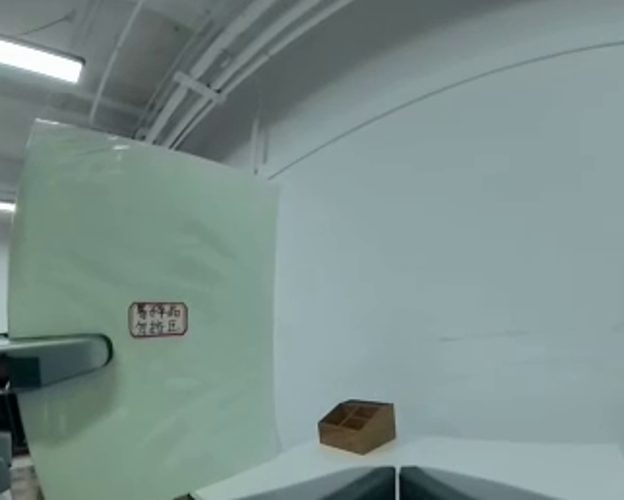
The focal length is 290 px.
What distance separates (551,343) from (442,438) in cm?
47.3

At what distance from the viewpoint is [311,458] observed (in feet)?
2.27

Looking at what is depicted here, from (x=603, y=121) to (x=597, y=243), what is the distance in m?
0.47

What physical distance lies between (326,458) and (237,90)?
3.13m

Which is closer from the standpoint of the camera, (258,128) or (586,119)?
(586,119)

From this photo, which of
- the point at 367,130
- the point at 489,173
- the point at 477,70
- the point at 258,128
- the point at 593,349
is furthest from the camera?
the point at 258,128

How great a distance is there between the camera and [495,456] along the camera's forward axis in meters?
0.50

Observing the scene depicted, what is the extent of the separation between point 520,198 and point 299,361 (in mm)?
1274

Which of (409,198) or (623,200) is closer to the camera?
(623,200)

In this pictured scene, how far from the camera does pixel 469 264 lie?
94.9 cm

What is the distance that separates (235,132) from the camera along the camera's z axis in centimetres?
261.3

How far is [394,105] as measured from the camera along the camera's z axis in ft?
4.55

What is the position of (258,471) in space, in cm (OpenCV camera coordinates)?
(-17.1, 55.6, 63.5)

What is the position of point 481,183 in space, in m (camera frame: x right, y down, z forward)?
(0.613, -0.279, 0.988)

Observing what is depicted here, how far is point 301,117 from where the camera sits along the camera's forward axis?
6.340 feet

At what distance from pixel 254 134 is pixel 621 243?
226.4cm

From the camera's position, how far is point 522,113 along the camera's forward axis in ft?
3.04

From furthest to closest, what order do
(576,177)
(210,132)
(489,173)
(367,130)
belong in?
(210,132) → (367,130) → (489,173) → (576,177)

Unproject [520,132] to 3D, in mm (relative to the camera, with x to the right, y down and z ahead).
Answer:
(737, -486, 919)

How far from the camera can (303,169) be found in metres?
1.77

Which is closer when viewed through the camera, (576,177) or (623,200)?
(623,200)

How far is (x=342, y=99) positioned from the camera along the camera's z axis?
1684mm

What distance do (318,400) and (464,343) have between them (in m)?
0.80
